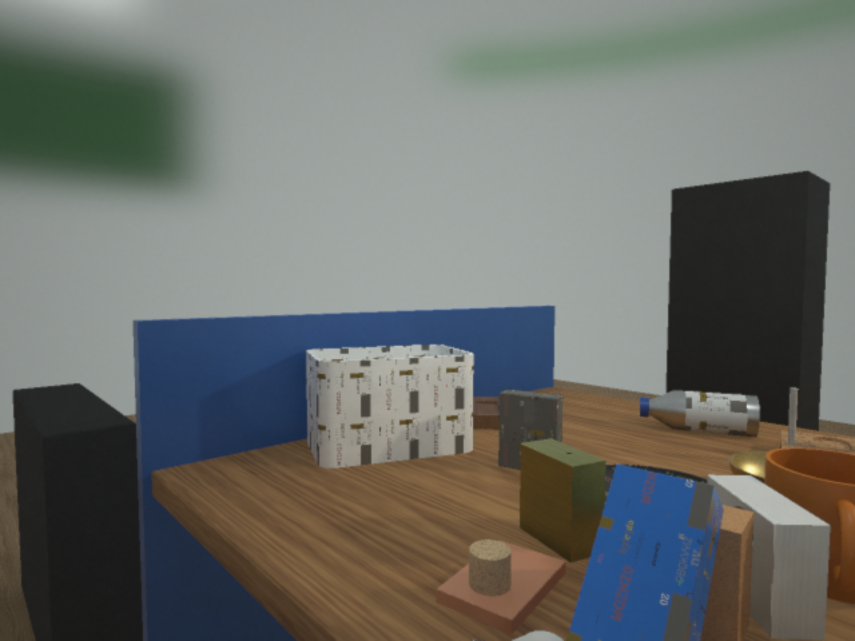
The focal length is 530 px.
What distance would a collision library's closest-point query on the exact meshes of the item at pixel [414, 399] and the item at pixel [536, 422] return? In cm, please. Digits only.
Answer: 5.4
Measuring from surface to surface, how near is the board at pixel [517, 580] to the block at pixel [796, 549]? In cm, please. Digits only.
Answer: 10.9
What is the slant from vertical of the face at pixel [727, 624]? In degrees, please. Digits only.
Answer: 0
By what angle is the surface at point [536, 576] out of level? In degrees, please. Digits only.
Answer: 0
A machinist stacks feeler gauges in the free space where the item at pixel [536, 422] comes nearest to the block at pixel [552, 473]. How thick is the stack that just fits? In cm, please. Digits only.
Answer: 12.0
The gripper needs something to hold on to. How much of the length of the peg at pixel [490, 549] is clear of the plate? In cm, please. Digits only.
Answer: 2.5
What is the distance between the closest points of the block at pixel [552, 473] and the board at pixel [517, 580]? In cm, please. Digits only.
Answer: 1.7
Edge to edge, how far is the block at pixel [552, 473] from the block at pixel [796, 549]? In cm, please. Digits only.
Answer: 7.4
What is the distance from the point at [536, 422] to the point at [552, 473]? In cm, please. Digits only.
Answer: 18.3
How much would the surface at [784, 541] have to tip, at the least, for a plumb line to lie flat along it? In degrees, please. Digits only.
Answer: 0
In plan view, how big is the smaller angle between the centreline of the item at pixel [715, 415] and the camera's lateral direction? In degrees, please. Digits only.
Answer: 23
